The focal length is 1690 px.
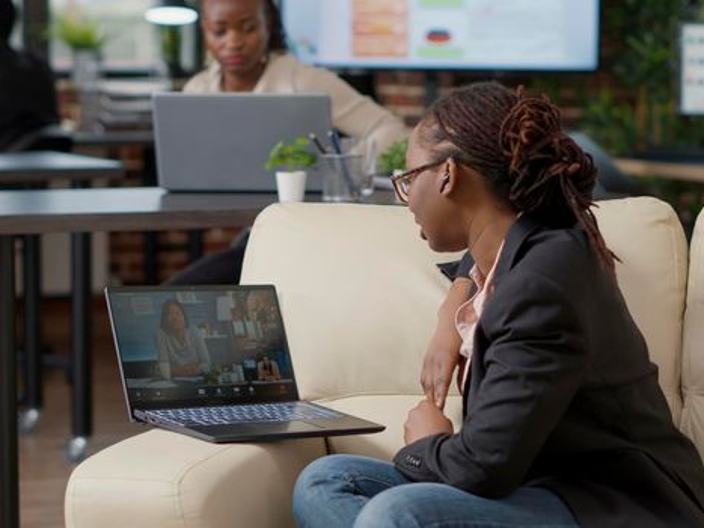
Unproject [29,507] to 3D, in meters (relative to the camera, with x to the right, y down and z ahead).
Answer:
(-0.81, 0.61, 4.24)

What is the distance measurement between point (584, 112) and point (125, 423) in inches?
89.7

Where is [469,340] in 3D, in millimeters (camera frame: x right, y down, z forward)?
(176, 114, 2538)

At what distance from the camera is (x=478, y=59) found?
5.96m

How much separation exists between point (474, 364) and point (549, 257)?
183mm

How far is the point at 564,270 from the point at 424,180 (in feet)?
0.87

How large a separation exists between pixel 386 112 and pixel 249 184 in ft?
2.26

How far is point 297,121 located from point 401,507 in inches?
72.8

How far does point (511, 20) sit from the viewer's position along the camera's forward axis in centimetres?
592

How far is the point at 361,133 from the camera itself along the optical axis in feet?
15.0

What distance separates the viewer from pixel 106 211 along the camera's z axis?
3598mm

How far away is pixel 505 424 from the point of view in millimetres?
2171

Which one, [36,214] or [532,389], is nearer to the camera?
[532,389]

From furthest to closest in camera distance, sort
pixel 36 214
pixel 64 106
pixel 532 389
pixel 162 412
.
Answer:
1. pixel 64 106
2. pixel 36 214
3. pixel 162 412
4. pixel 532 389

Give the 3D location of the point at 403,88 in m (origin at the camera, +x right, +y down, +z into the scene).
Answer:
(0.20, -0.69, 6.61)

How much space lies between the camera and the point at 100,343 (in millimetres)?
6853

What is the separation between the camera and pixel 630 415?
2295 mm

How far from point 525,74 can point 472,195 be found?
12.7 feet

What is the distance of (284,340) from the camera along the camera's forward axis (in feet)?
9.08

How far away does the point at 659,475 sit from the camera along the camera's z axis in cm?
229

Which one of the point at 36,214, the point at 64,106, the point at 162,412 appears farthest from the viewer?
the point at 64,106

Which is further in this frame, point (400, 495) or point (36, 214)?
point (36, 214)
